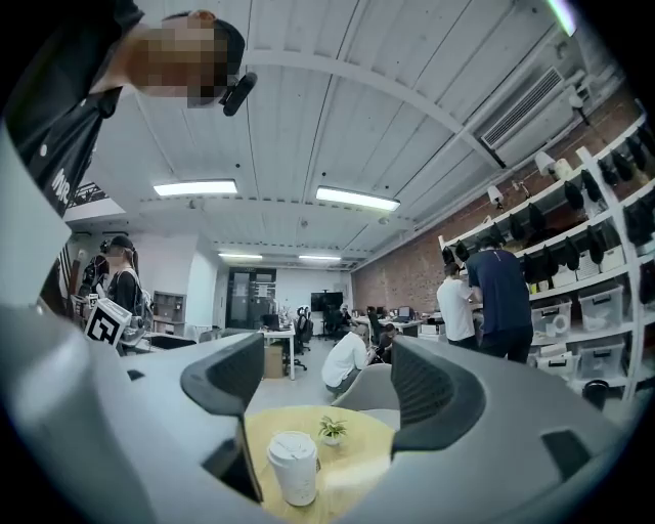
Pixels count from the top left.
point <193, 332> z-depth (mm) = 2846
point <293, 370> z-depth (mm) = 2132
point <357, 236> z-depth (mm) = 3962
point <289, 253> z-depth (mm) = 4445
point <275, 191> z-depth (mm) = 2348
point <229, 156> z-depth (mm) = 1585
